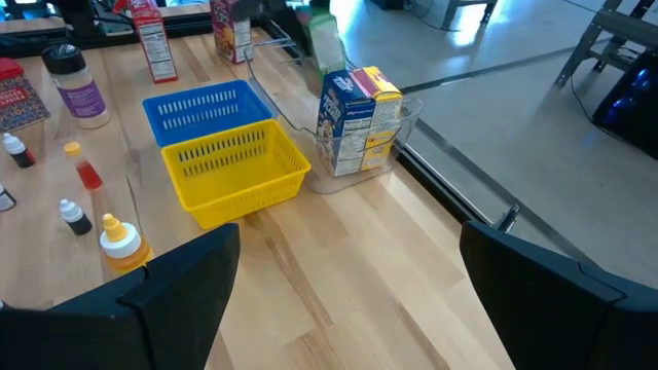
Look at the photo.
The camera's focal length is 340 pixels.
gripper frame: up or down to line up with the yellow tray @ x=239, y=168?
In gripper coordinates, pointing straight at the yellow tray @ x=239, y=168 requires the gripper to move down.
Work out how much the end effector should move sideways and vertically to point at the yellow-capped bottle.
The lateral and vertical move bringing the gripper in line with the yellow-capped bottle is 174 mm to the left and 88 mm down.
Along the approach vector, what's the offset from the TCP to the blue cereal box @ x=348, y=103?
The approach-axis offset between the TCP and the blue cereal box @ x=348, y=103 is 299 mm.
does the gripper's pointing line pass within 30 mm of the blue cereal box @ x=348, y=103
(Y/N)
Y
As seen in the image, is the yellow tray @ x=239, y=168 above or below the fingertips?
In the image, the yellow tray @ x=239, y=168 is above the fingertips.
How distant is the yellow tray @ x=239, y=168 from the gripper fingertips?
Distance from the claw tips to the yellow tray is estimated at 384 mm.
